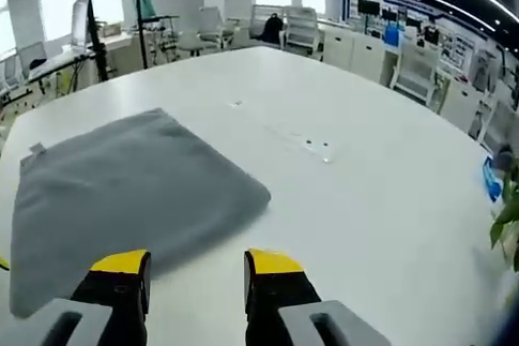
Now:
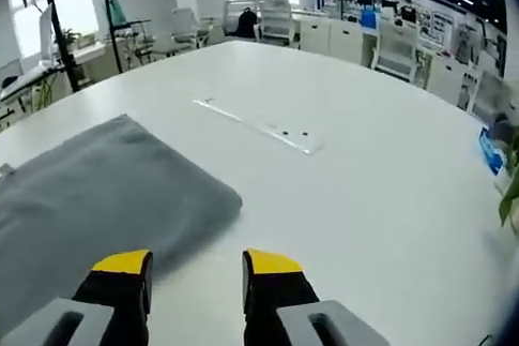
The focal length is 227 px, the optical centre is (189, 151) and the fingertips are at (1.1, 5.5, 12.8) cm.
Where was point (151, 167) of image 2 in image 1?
[188, 160]
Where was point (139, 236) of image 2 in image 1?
[171, 224]
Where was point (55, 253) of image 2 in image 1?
[88, 233]
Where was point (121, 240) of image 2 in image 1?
[153, 227]
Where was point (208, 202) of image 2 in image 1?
[241, 197]
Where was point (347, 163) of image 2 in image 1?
[359, 174]
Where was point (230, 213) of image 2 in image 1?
[259, 207]
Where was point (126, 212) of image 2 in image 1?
[163, 200]
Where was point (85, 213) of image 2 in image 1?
[121, 197]
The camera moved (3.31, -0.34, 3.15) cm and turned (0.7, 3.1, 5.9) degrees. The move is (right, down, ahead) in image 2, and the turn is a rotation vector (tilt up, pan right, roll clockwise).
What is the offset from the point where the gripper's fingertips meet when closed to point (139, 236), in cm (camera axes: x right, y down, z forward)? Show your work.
Match in image 1: (171, 224)
Lens distortion: too large to triangulate
Depth ≈ 23.5 cm
Right of the camera ≈ -5.5 cm
Down from the camera ≈ 9.4 cm
From the fingertips = (right, down, depth) - fingertips = (-5.5, 9.4, 23.5) - (1.1, 5.5, 12.8) = (-6.6, 3.9, 10.7) cm
Between the fingers? no
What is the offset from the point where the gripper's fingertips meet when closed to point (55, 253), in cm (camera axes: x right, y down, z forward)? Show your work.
Match in image 1: (88, 233)
Lens distortion: too large to triangulate
Depth ≈ 22.2 cm
Right of the camera ≈ -16.6 cm
Down from the camera ≈ 12.5 cm
From the fingertips = (right, down, depth) - fingertips = (-16.6, 12.5, 22.2) - (1.1, 5.5, 12.8) = (-17.7, 7.0, 9.4) cm
Between the fingers? no
